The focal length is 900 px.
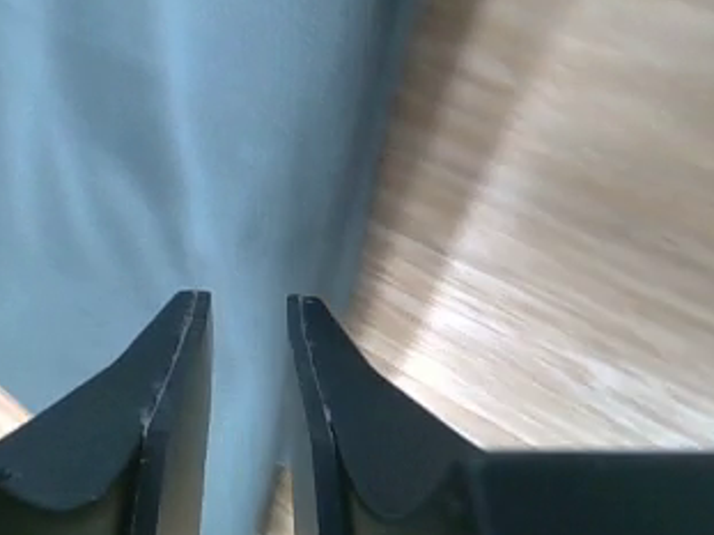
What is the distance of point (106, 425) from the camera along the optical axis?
0.09 m

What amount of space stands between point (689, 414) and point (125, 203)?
12.8 cm

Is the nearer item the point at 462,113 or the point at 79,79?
the point at 462,113

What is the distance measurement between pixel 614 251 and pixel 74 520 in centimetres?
13.1

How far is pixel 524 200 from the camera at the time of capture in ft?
0.56

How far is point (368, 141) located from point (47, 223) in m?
0.10

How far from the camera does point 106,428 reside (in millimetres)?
86

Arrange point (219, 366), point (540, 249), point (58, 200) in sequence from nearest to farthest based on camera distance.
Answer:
point (540, 249) < point (219, 366) < point (58, 200)

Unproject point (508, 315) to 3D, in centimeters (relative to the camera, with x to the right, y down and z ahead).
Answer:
(2.9, 0.9, 17.9)

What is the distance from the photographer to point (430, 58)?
177mm

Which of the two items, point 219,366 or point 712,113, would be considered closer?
point 712,113

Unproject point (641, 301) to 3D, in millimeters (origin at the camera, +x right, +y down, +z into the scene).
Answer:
(49, 6, 164)

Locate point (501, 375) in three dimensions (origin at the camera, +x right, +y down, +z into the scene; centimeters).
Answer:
(2.8, 2.1, 18.3)

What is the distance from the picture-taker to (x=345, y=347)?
115 millimetres

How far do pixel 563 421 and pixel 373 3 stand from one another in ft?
0.28

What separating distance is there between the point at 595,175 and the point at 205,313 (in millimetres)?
75

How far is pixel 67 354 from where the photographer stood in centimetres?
22.9

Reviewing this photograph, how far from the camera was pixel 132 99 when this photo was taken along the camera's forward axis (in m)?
0.20

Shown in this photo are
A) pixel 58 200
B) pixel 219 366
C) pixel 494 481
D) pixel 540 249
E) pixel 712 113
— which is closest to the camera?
pixel 494 481

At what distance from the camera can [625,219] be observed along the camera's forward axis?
0.16 metres

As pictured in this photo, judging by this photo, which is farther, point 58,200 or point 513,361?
point 58,200

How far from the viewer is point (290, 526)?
0.23 m
